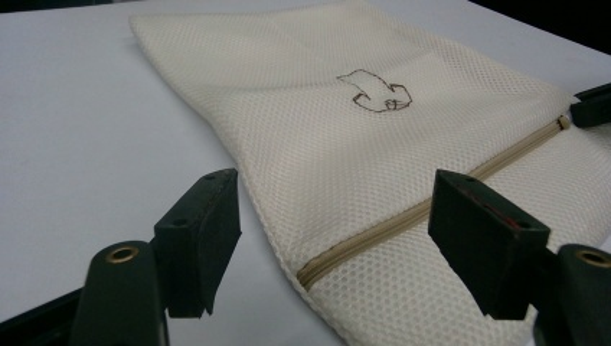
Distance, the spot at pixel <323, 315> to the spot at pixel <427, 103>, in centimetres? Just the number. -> 21.0
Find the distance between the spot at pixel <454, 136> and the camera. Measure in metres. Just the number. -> 0.246
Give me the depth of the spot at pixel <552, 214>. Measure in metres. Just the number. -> 0.199
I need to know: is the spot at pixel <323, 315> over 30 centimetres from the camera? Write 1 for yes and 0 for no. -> 0
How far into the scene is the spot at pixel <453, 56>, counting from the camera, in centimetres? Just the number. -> 33.8
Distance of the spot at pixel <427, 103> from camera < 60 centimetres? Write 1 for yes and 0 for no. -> 1
